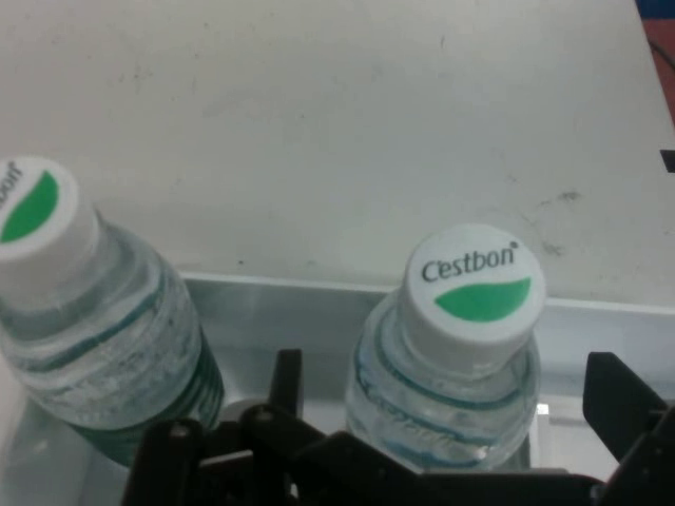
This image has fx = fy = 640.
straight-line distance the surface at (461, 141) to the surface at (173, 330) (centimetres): 26.3
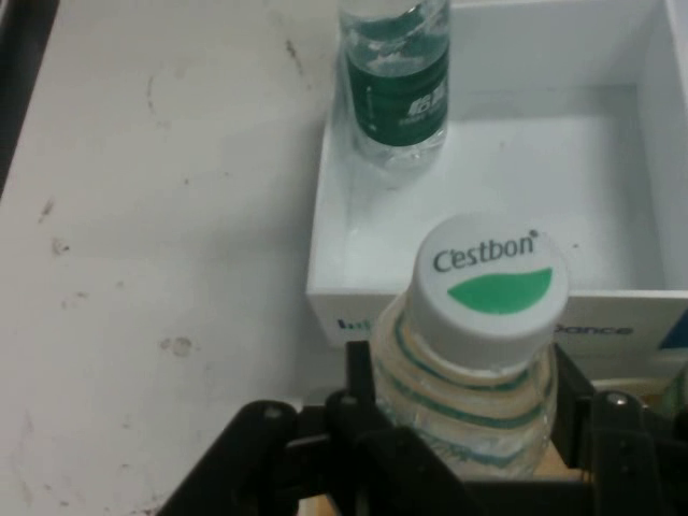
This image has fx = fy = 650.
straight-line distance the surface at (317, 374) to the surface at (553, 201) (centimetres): 18.6
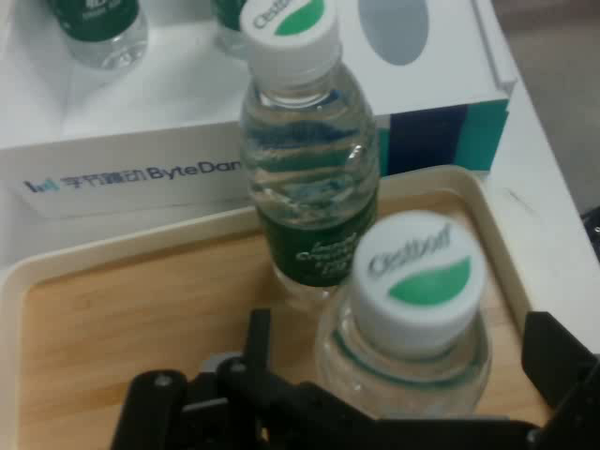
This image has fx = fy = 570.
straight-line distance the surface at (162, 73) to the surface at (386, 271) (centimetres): 33.6
